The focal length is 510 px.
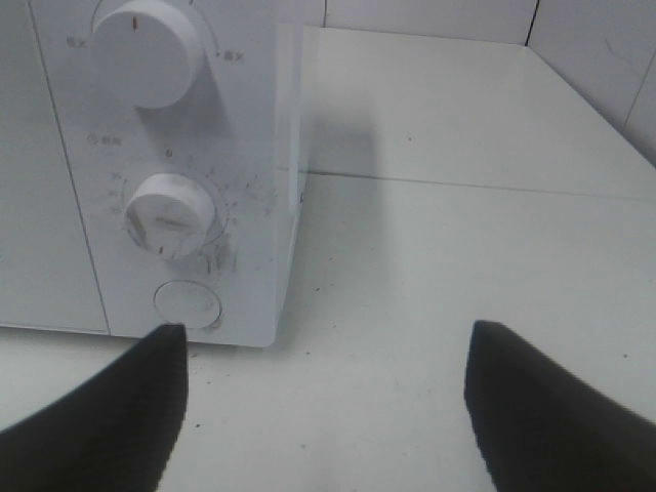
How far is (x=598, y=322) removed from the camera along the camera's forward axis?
1.179 ft

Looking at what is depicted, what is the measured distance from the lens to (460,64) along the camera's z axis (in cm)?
90.1

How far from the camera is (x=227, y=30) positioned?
19.8 cm

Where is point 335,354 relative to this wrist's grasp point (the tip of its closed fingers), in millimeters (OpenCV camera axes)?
(5, 47, 193)

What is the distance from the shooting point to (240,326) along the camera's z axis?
28.4 cm

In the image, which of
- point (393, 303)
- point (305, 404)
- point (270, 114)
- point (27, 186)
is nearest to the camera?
point (270, 114)

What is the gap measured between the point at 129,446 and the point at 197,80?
0.511ft

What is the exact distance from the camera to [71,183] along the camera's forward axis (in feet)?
0.784

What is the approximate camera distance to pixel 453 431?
0.895 feet

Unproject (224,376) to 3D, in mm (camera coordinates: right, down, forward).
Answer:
(-59, 86, 294)

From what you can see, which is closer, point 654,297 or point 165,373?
point 165,373

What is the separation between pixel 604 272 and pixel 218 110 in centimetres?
34.3

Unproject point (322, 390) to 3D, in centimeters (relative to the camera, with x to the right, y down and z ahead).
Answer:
(-0.3, 9.3, 29.1)

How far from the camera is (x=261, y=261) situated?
0.259 meters

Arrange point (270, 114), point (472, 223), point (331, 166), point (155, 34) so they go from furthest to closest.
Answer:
point (331, 166)
point (472, 223)
point (270, 114)
point (155, 34)

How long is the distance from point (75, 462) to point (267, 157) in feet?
0.560

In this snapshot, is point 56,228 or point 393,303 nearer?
point 56,228

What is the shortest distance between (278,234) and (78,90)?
10.8cm

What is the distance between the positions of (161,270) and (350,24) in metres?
0.872

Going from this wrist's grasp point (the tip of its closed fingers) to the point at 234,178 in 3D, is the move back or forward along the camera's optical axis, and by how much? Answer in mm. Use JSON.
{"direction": "forward", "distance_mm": 112}

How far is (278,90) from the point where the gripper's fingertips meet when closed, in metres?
0.130

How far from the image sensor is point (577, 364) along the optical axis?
12.72 inches

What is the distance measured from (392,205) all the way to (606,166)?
28.1cm

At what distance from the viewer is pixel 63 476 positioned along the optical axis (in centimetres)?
6.4

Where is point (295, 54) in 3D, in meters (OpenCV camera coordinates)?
(-0.017, -0.089, 0.268)

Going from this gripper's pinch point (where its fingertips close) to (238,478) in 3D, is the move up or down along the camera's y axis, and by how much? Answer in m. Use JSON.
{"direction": "down", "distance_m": 0.088}
